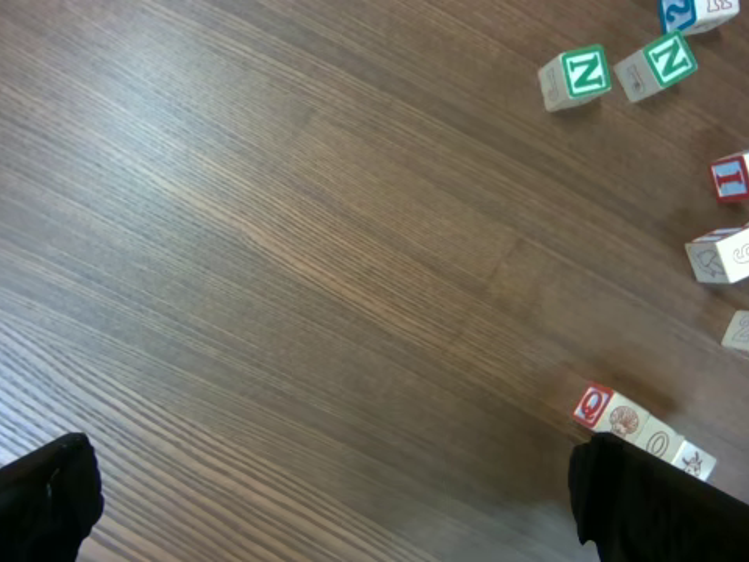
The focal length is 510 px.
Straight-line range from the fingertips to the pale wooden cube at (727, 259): 35 centimeters.
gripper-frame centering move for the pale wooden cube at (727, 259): Right 26 centimeters, down 6 centimeters.
